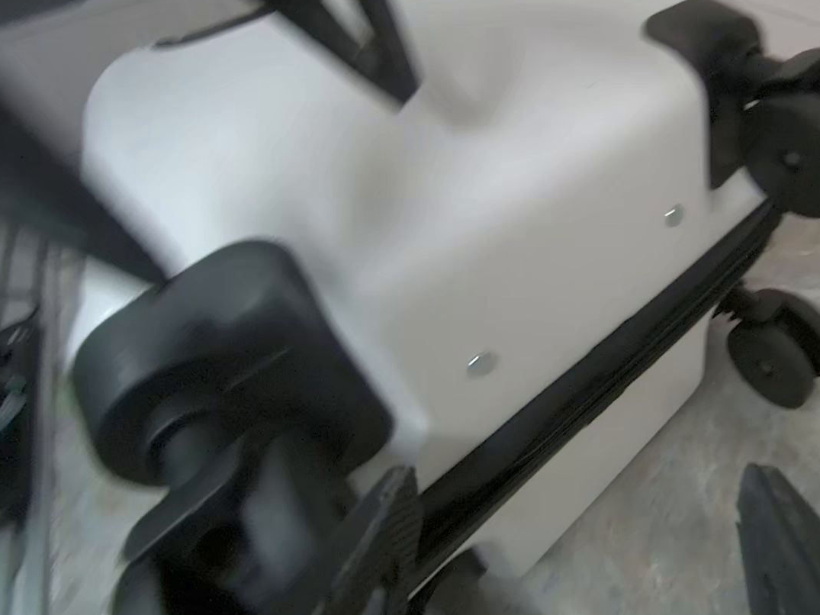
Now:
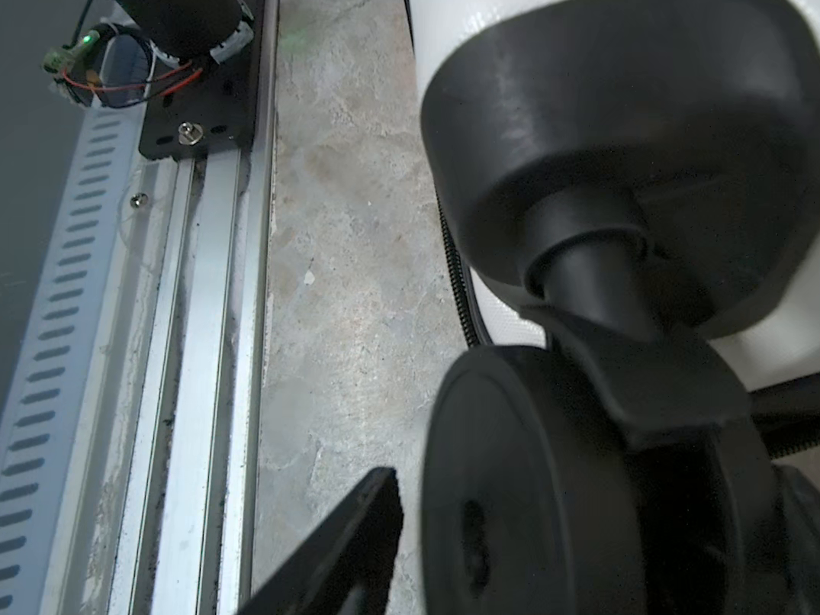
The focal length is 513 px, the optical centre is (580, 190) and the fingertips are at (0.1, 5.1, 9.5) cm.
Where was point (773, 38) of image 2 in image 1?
[267, 261]
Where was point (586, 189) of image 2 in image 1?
[181, 393]
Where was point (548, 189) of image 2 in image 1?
[152, 403]
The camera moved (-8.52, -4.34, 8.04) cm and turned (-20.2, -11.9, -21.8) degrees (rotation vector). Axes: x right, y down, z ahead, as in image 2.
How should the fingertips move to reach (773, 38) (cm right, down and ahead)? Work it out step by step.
Same point in image 1: (267, 261)
Lens distortion: small
Without the rotation = (267, 261) rotated by (20.2, 11.9, 21.8) degrees = (415, -14)
Parallax in x = 415 − 773 = -358 px
Pixels from centre = 415 − 580 = -165 px
Depth = (focal length × move right − pixels from centre × move ahead) / parallax = (513 × (-8.52) − (-165) × 8.04) / (-358) = (-4370.76 − (-1326.6)) / (-358) = -3044.16 / (-358) = 8.5 cm
Right of the camera = (x − centre x) × depth / focal length = (773 − 580) × 8.5 / 513 = 3.2 cm
Down from the camera = (y − centre y) × depth / focal length = (38 − 190) × 8.5 / 513 = -2.5 cm
Offset = (right, down, depth) − fingertips = (3.2, -2.5, 8.5) − (0.1, 5.1, 9.5) = (3.1, -7.6, -1.0) cm
Between the fingers? no
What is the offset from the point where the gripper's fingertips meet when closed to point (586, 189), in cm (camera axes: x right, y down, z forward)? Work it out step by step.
Same point in image 1: (181, 393)
Lens distortion: small
Without the rotation = (181, 393) rotated by (20.2, 11.9, 21.8) degrees = (328, 76)
Parallax in x = 328 − 586 = -258 px
Pixels from centre = 328 − 580 = -252 px
Depth = (focal length × move right − pixels from centre × move ahead) / parallax = (513 × (-8.52) − (-252) × 8.04) / (-258) = (-4370.76 − (-2026.08)) / (-258) = -2344.68 / (-258) = 9.1 cm
Right of the camera = (x − centre x) × depth / focal length = (586 − 580) × 9.1 / 513 = 0.1 cm
Down from the camera = (y − centre y) × depth / focal length = (189 − 190) × 9.1 / 513 = 0.0 cm
Offset = (right, down, depth) − fingertips = (0.1, 0.0, 9.1) − (0.1, 5.1, 9.5) = (0.0, -5.1, -0.4) cm
Between the fingers? no
